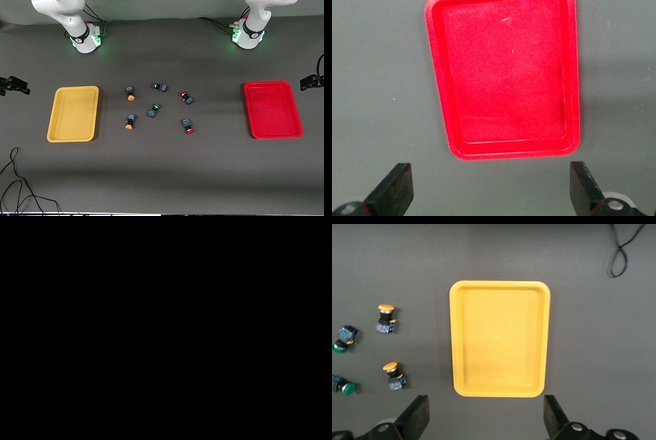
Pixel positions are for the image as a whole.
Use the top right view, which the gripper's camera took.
the red tray at (x=440, y=81) target offset from the fingertips:
12.3 cm left / 2.2 cm up / 36.5 cm forward
